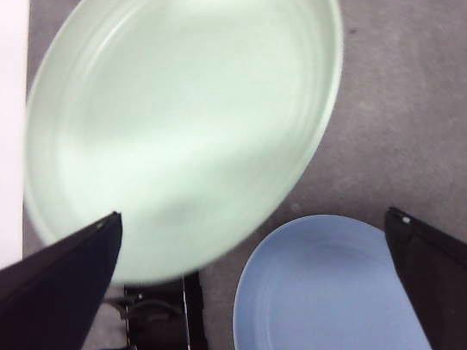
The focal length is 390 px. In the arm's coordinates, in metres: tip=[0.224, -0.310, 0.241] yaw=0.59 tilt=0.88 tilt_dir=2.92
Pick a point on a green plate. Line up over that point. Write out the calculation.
Green plate: at (182, 102)
Going straight down, the gripper lands at: (443, 230)
Offset right in the picture ≈ -0.097 m
Offset up in the picture ≈ 0.078 m
Picture right, in the arm's axes = (cos(yaw), sin(yaw)) = (cos(0.59), sin(0.59)) = (0.831, 0.556)
Picture up, in the arm's axes = (-sin(yaw), cos(yaw)) = (-0.556, 0.831)
Move = offset right × picture right + offset up × picture up = -0.097 × (0.831, 0.556) + 0.078 × (-0.556, 0.831) = (-0.124, 0.011) m
Goal = tip + move = (0.224, -0.310) + (-0.124, 0.011) = (0.100, -0.299) m
Distance to move = √((-0.124)² + 0.011²) = 0.124 m
Lined up to begin with (within 0.02 m)? 0.124 ≥ 0.02, so no
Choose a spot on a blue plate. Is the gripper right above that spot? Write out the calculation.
Blue plate: at (320, 285)
Going straight down, the gripper lands at: (443, 230)
Offset right in the picture ≈ -0.106 m
Offset up in the picture ≈ -0.047 m
Picture right, in the arm's axes = (cos(yaw), sin(yaw)) = (cos(0.59), sin(0.59)) = (0.831, 0.556)
Picture up, in the arm's axes = (-sin(yaw), cos(yaw)) = (-0.556, 0.831)
Move = offset right × picture right + offset up × picture up = -0.106 × (0.831, 0.556) + (-0.047) × (-0.556, 0.831) = (-0.062, -0.098) m
Goal = tip + move = (0.224, -0.310) + (-0.062, -0.098) = (0.162, -0.408) m
Distance to move = √((-0.062)² + (-0.098)²) = 0.116 m
Lined up (within 0.02 m)? 0.116 ≥ 0.02, so no
